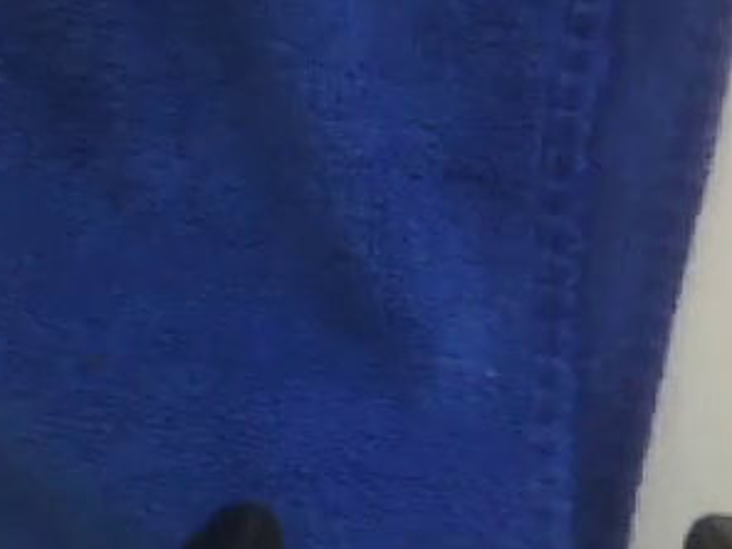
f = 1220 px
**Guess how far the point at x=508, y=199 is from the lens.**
About 15.7 cm

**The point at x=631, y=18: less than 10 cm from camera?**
No

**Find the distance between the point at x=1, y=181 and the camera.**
About 17.5 cm

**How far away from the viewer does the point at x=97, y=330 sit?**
About 17.4 cm

